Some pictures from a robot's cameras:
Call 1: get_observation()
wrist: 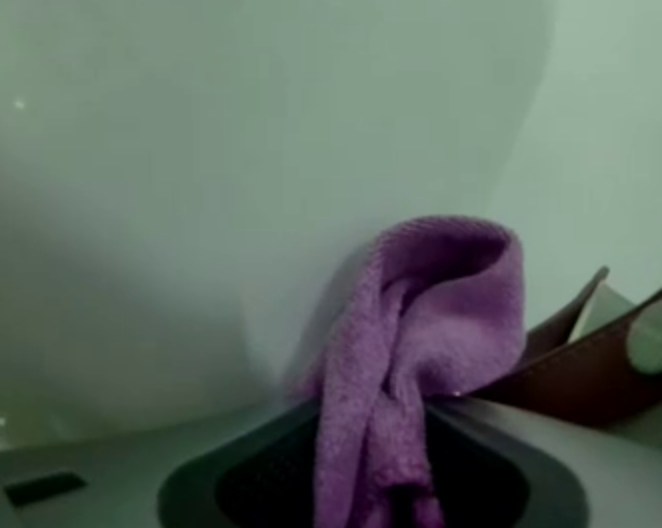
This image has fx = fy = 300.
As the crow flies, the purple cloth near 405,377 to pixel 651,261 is 32.9 cm.
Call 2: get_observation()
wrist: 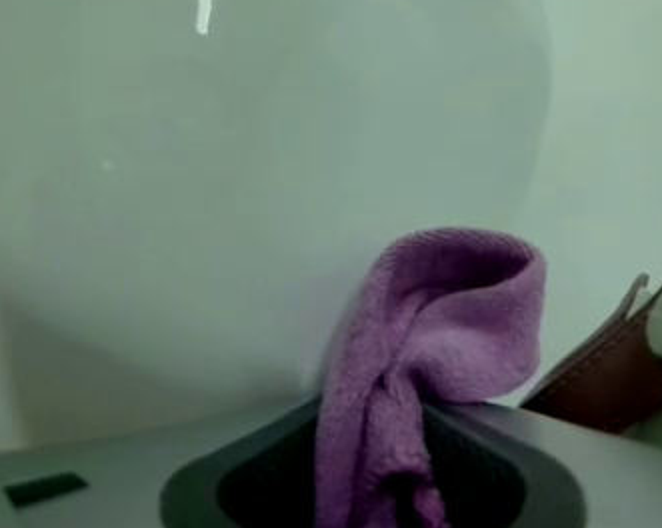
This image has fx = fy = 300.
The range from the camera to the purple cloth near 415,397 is 8.3 cm.
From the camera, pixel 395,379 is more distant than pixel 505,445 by 2.6 cm.
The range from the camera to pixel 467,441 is 6.6 cm.
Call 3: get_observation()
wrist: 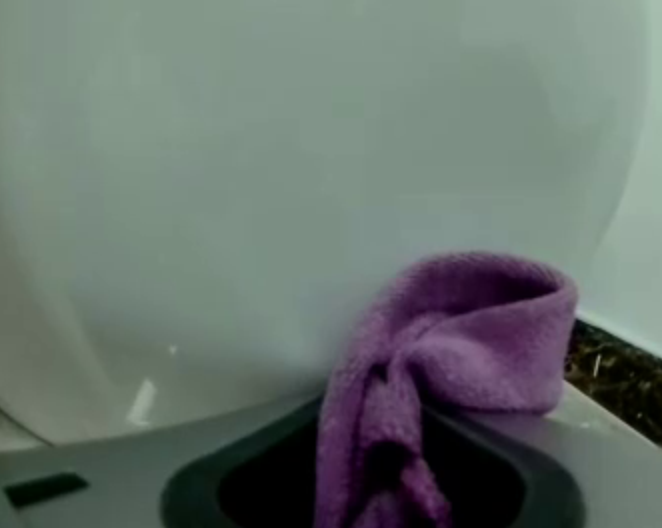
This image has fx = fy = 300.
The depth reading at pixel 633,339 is 25.3 cm.
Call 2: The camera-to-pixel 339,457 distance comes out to 8.0 cm.
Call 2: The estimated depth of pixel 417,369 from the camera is 8.6 cm.
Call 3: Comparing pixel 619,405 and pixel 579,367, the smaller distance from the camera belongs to pixel 619,405.
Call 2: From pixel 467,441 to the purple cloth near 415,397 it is 2.0 cm.
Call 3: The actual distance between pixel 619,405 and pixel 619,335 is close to 8.9 cm.
